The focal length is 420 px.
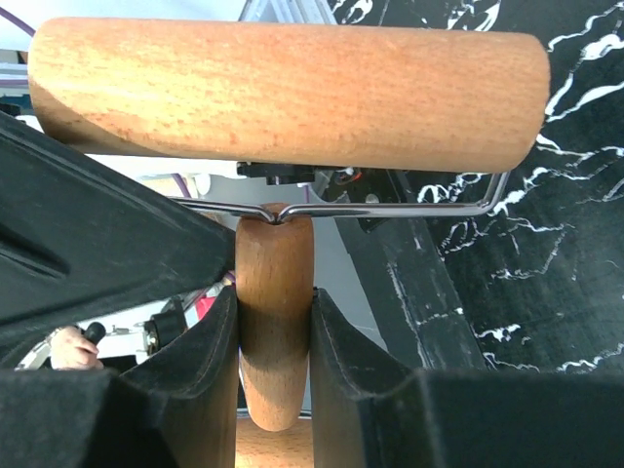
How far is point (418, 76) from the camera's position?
0.278 ft

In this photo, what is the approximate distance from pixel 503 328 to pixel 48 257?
36.2 centimetres

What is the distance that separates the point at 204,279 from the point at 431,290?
368 millimetres

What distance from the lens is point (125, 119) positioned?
0.282 ft

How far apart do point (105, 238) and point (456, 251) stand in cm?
35.4

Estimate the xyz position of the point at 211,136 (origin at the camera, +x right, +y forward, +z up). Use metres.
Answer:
(-0.022, 0.089, 0.021)

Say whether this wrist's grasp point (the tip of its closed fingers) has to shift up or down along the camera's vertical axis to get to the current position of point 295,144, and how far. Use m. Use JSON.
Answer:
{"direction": "up", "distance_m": 0.038}

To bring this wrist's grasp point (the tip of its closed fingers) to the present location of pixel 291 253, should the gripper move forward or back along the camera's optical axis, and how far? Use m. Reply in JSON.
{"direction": "back", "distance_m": 0.037}

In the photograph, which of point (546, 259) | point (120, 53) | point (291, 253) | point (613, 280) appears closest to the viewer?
point (120, 53)

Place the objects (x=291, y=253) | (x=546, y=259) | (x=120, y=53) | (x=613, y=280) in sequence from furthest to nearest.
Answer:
(x=546, y=259) → (x=613, y=280) → (x=291, y=253) → (x=120, y=53)

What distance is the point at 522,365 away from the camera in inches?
14.01

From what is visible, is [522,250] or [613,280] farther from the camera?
[522,250]

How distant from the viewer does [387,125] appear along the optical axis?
0.087 metres

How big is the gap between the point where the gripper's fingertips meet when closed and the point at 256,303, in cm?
3.2

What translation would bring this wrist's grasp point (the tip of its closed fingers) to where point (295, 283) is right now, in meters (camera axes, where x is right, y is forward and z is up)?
(0.013, -0.032, 0.006)

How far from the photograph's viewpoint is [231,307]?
0.381ft

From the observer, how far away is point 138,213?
8.7 cm

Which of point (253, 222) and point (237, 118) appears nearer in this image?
point (237, 118)

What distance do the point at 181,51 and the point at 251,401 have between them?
109mm

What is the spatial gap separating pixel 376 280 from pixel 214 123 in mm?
416

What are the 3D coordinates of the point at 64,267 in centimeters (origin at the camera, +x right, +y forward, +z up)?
(-5.2, 8.5, -0.7)

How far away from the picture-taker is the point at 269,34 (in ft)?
0.280

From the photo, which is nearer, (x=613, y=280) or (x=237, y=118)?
(x=237, y=118)

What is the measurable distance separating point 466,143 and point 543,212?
0.276 meters

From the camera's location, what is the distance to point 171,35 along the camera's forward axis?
84 millimetres

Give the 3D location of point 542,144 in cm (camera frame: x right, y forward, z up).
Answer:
(16.9, 32.1, 6.5)

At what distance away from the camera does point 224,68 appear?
0.271 feet
